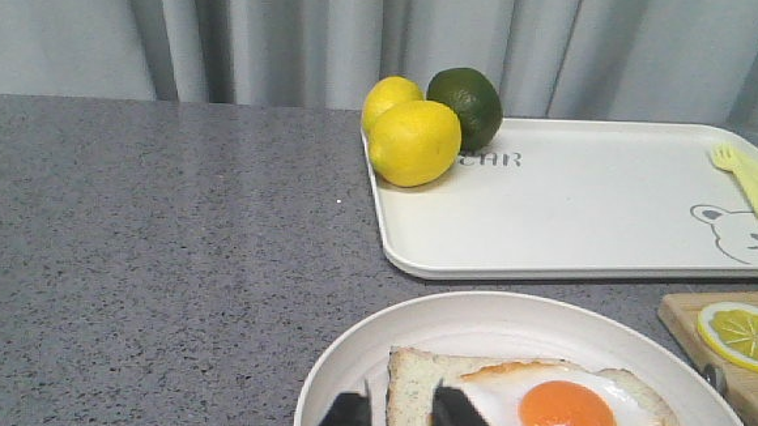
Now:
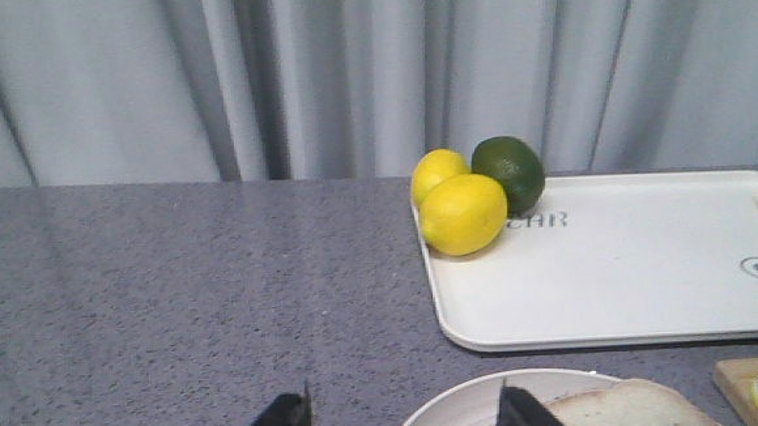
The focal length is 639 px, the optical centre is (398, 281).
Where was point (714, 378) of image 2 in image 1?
[659, 313]
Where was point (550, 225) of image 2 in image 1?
[504, 164]
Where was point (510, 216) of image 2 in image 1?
[463, 152]
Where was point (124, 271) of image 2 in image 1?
[39, 181]
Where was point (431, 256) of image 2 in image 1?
[379, 185]
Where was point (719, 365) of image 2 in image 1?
[665, 298]
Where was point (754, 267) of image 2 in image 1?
[704, 213]
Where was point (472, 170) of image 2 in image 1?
[427, 98]
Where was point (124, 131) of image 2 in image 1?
[48, 36]
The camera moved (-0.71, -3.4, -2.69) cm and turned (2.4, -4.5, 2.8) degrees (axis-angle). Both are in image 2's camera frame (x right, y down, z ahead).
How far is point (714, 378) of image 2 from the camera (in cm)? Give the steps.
In image 1: (659, 313)
Lens distortion: small
With the camera's turn undone = (659, 313) rotated by (-2.4, 4.5, -2.8) degrees = (722, 327)
Disparity in y = 327 - 378 = -51 px
Pixels from centre = 327 - 281 = 46 px
Depth = (focal length · move down - pixels from centre · move ahead) / disparity = (639 · (-3.4) - 46 · (-2.69)) / (-51) = (-2172.6 - (-123.74)) / (-51) = -2048.86 / (-51) = 40.2 cm
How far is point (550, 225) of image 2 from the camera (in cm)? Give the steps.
In image 1: (504, 164)
Lens distortion: small
With the camera's turn undone = (504, 164) rotated by (-2.4, 4.5, -2.8) degrees = (550, 184)
Disparity in y = 184 - 225 = -41 px
Pixels from centre = 184 - 281 = -97 px
Depth = (focal length · move down - pixels from centre · move ahead) / disparity = (639 · (-3.4) - (-97) · (-2.69)) / (-41) = (-2172.6 - 260.93) / (-41) = -2433.53 / (-41) = 59.4 cm
